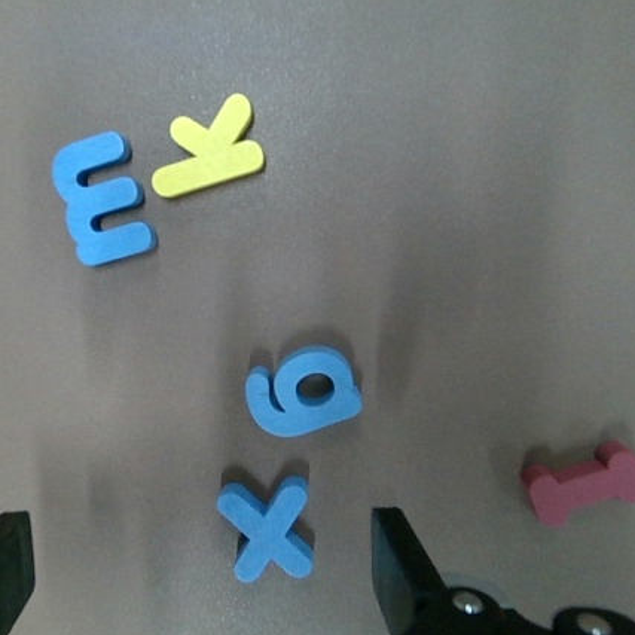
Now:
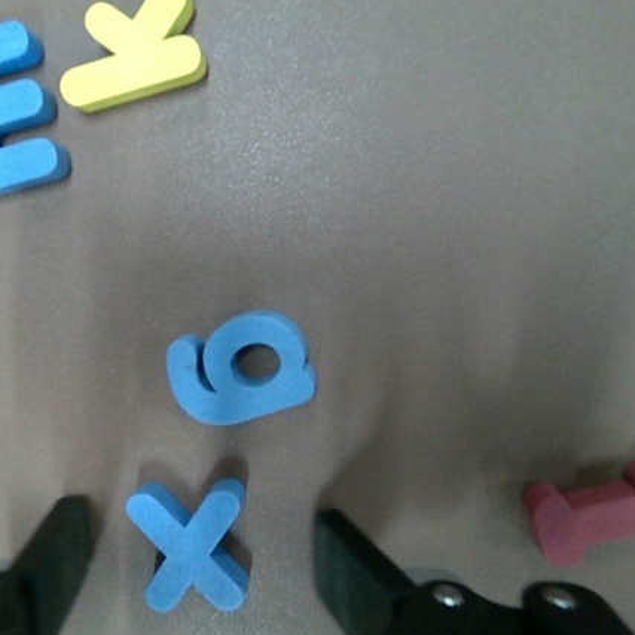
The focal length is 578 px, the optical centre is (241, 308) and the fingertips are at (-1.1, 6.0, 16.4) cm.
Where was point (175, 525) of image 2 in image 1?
[256, 515]
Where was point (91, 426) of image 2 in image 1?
[182, 441]
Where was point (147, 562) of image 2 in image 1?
[234, 544]
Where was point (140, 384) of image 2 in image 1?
[222, 407]
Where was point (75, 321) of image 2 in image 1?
[167, 361]
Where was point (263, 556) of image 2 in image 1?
[323, 534]
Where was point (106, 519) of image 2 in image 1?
[197, 513]
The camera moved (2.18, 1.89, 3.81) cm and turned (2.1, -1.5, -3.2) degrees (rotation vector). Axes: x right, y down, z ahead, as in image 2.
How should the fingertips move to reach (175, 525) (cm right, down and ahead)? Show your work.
In image 1: (256, 515)
Lens distortion: small
Without the rotation = (256, 515) rotated by (-2.1, 1.5, 3.2) degrees = (259, 540)
Parallax in x = 259 - 175 = 84 px
Pixels from centre = 259 - 241 = 18 px
Depth = (focal length * move right - pixels from centre * move ahead) / parallax = (578 * 2.18 - 18 * 3.81) / 84 = (1260.04 - 68.58) / 84 = 1191.46 / 84 = 14.2 cm
Right of the camera = (x - centre x) * depth / focal length = (175 - 241) * 14.2 / 578 = -1.6 cm
Down from the camera = (y - centre y) * depth / focal length = (525 - 308) * 14.2 / 578 = 5.3 cm
From the fingertips = (right, down, depth) - fingertips = (-1.6, 5.3, 14.2) - (-1.1, 6.0, 16.4) = (-0.5, -0.7, -2.2) cm
Between the fingers? yes
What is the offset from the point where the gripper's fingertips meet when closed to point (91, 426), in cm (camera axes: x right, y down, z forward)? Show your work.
In image 1: (182, 441)
Lens distortion: small
Without the rotation = (182, 441) rotated by (-2.1, 1.5, 3.2) degrees = (189, 460)
Parallax in x = 189 - 91 = 98 px
Pixels from centre = 189 - 241 = -52 px
Depth = (focal length * move right - pixels from centre * move ahead) / parallax = (578 * 2.18 - (-52) * 3.81) / 98 = (1260.04 - (-198.12)) / 98 = 1458.16 / 98 = 14.9 cm
Right of the camera = (x - centre x) * depth / focal length = (91 - 241) * 14.9 / 578 = -3.9 cm
Down from the camera = (y - centre y) * depth / focal length = (426 - 308) * 14.9 / 578 = 3.0 cm
From the fingertips = (right, down, depth) - fingertips = (-3.9, 3.0, 14.9) - (-1.1, 6.0, 16.4) = (-2.8, -3.0, -1.5) cm
Between the fingers? no
